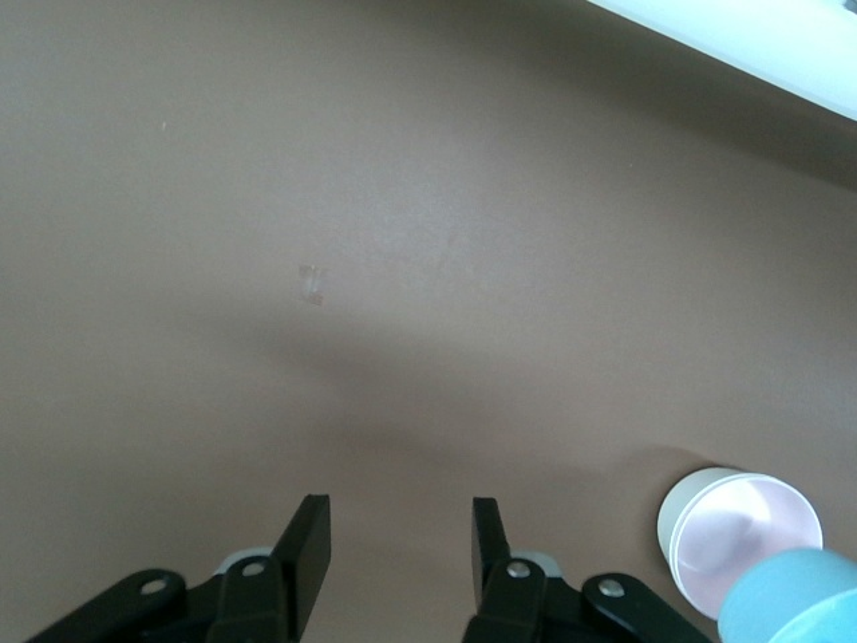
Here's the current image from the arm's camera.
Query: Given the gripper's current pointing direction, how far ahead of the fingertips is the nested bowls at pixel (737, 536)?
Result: 26.3 centimetres
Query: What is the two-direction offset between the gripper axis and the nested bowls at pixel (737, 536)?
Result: Right 26.9 centimetres and down 14.0 centimetres
